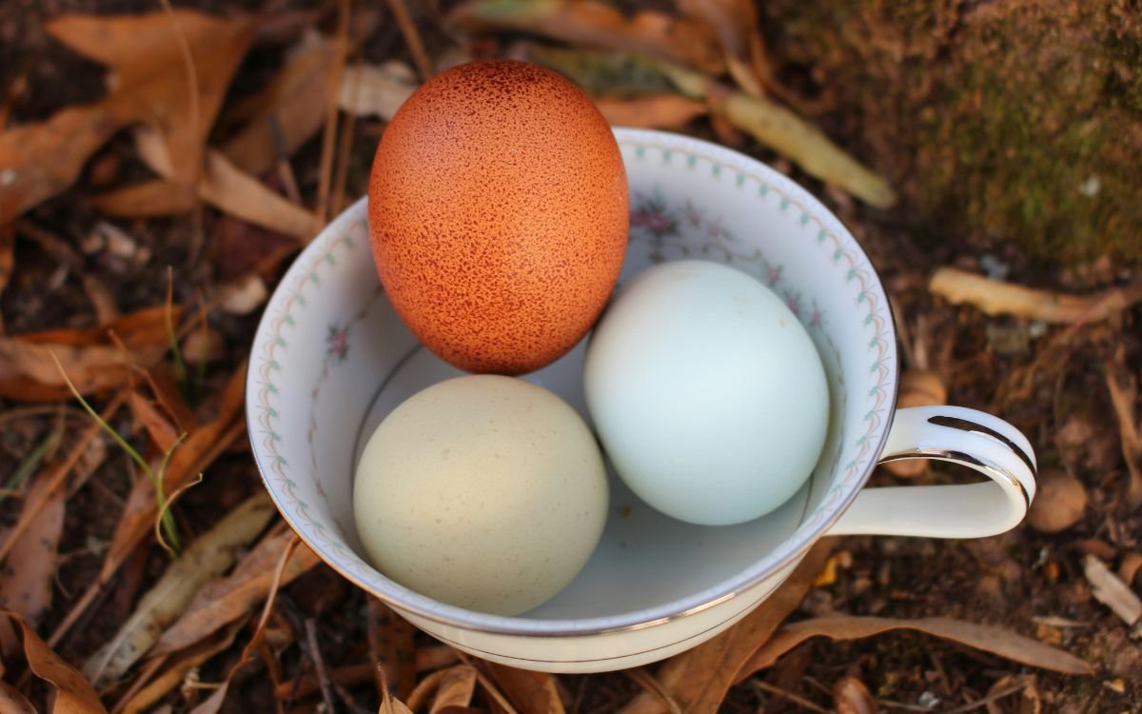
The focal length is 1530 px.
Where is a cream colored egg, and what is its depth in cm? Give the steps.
Pixel: (481, 493)
Edges: (353, 493), (606, 493)
Size in pixels = 606 − 353 = 253 px
Physical size ≈ 4.1 cm
Depth = focal length × physical size ÷ size in pixels = 1530 × 4.1 ÷ 253 = 24.8 cm
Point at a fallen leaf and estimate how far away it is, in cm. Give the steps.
Pixel: (927, 626)
Edges: (773, 636), (1092, 670)
Size in pixels = √((1092 − 773)² + (670 − 636)²) = 321 px
Physical size ≈ 5.6 cm
Depth = focal length × physical size ÷ size in pixels = 1530 × 5.6 ÷ 321 = 26.7 cm
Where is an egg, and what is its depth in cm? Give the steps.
Pixel: (499, 215)
Edges: (497, 59), (502, 372)
Size in pixels = √((502 − 497)² + (372 − 59)²) = 313 px
Physical size ≈ 5.1 cm
Depth = focal length × physical size ÷ size in pixels = 1530 × 5.1 ÷ 313 = 24.9 cm
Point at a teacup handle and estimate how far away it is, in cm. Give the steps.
Pixel: (948, 501)
Edges: (829, 530), (1033, 450)
Size in pixels = √((1033 − 829)² + (530 − 450)²) = 219 px
Physical size ≈ 3.4 cm
Depth = focal length × physical size ÷ size in pixels = 1530 × 3.4 ÷ 219 = 23.8 cm
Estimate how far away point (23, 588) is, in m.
0.289
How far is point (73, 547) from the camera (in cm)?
29.7
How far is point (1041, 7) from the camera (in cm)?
28.3
